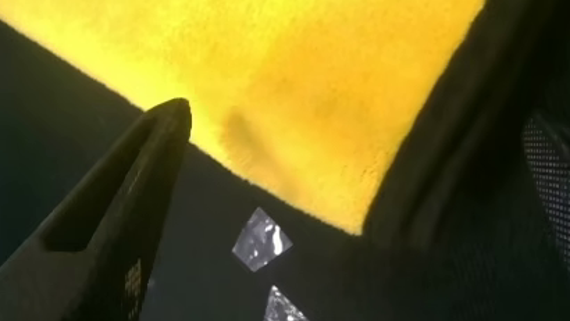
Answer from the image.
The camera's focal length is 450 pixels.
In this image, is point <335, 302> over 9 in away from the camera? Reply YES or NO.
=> NO
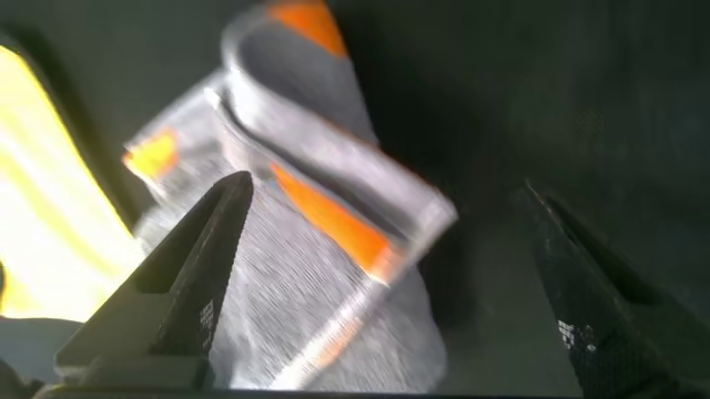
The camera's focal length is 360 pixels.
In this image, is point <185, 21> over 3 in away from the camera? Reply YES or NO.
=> YES
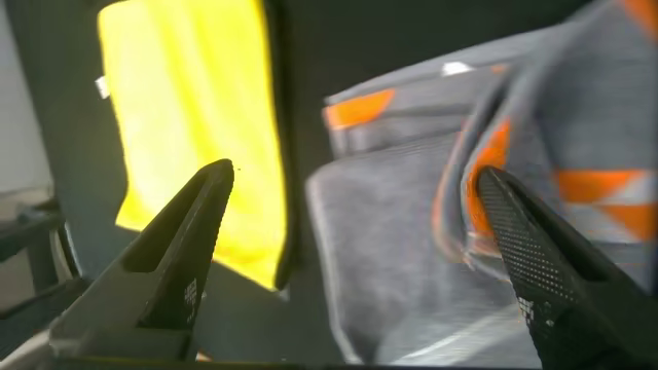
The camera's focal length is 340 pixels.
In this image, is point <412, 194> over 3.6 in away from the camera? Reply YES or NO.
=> YES
